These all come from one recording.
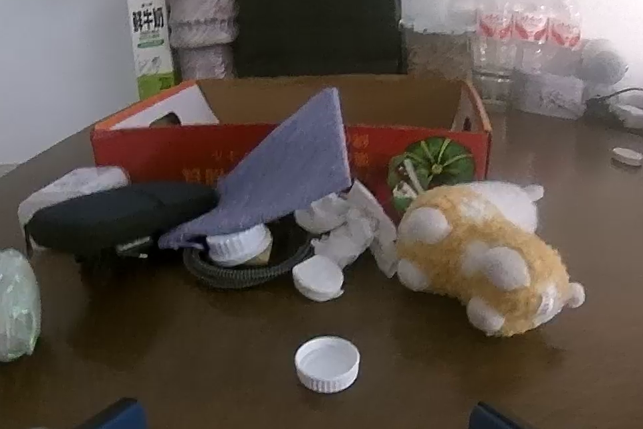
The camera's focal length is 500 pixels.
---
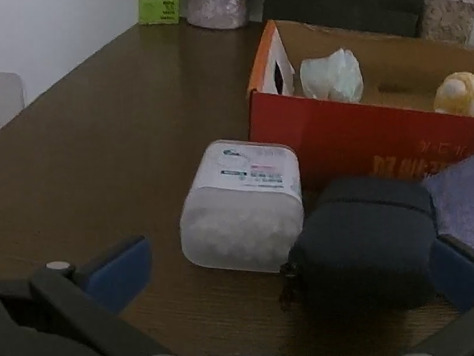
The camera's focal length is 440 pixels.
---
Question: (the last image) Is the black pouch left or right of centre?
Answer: right

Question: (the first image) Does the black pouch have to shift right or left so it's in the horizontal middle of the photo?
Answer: right

